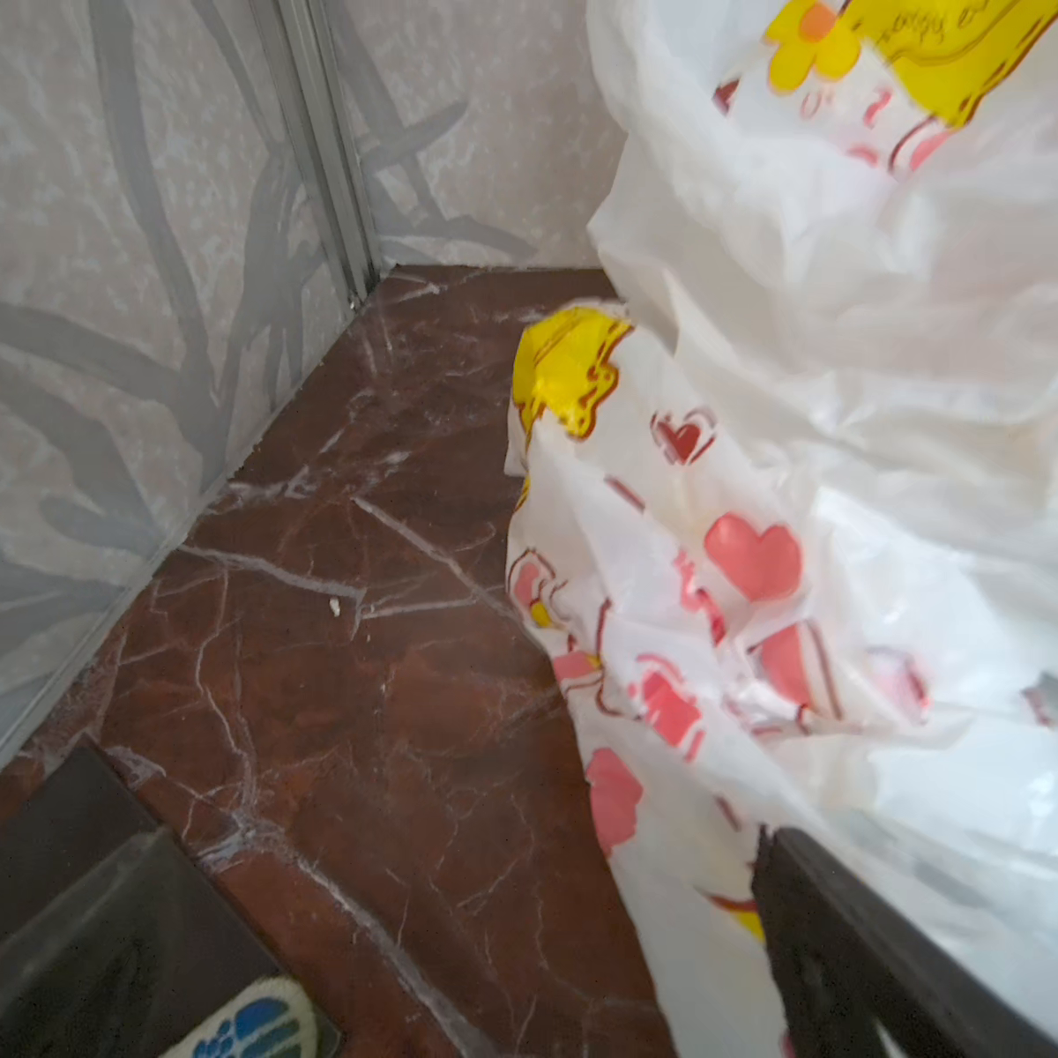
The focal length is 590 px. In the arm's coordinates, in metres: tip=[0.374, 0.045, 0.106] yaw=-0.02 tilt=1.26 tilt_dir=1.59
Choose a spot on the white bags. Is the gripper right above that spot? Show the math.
White bags: pixel (906, 459)
Where the gripper would land: (508, 981)
Gap right in the image ≈ 0.096 m
Gap up in the image ≈ 0.066 m
Image right, in the arm's axes = (cos(yaw), sin(yaw)) = (cos(-0.02), sin(-0.02)) = (1.000, -0.020)
Image up, in the arm's axes = (-sin(yaw), cos(yaw)) = (0.020, 1.000)
Move = gap right × image right + gap up × image up = 0.096 × (1.000, -0.020) + 0.066 × (0.020, 1.000) = (0.097, 0.064) m
Target = tip + move = (0.374, 0.045) + (0.097, 0.064) = (0.471, 0.109) m
Length of the move = √(0.097² + 0.064²) = 0.116 m
Lined up (within 0.02 m)? 0.116 ≥ 0.02, so no
